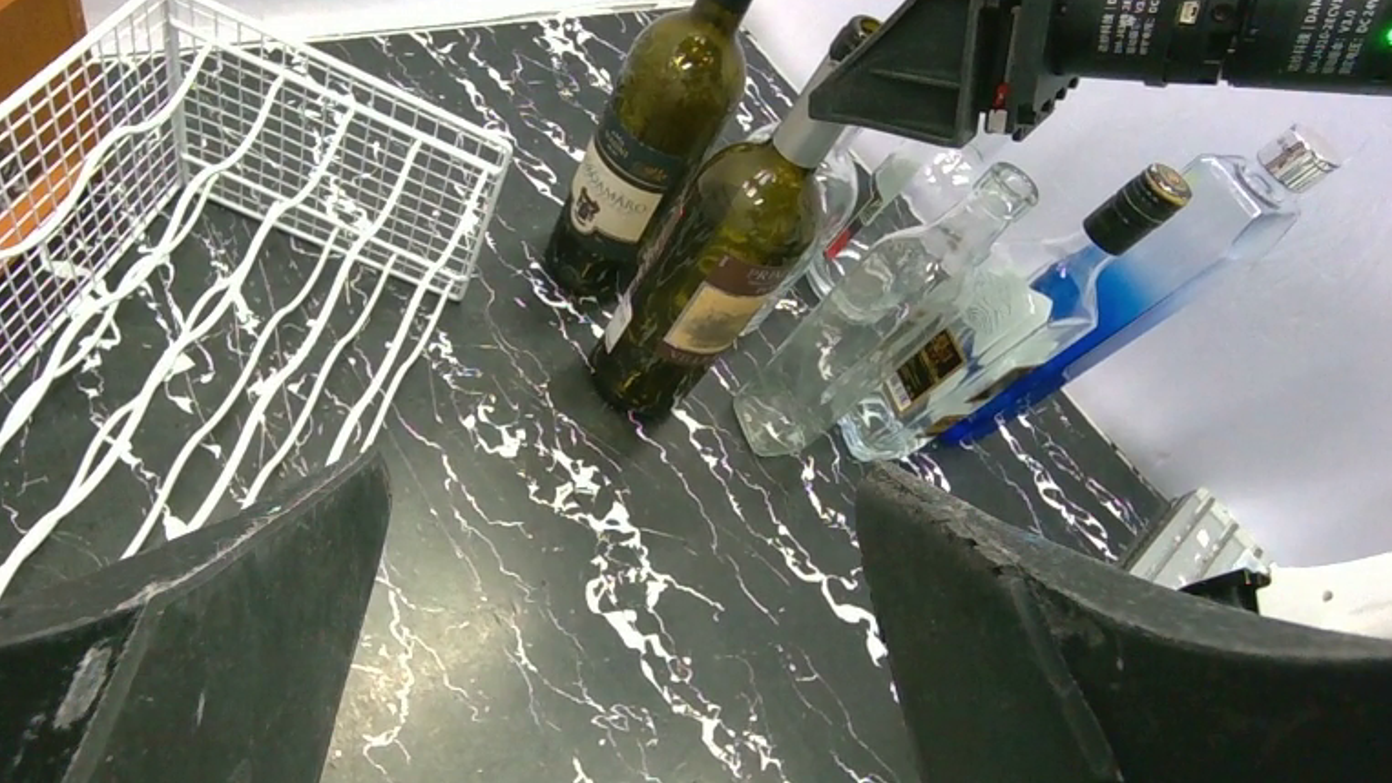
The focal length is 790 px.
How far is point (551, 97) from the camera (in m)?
0.712
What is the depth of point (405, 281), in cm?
54.5
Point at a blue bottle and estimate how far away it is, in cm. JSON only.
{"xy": [1236, 221], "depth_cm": 45.7}
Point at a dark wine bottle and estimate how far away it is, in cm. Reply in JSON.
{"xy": [730, 243], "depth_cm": 41.7}
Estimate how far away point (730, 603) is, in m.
0.505
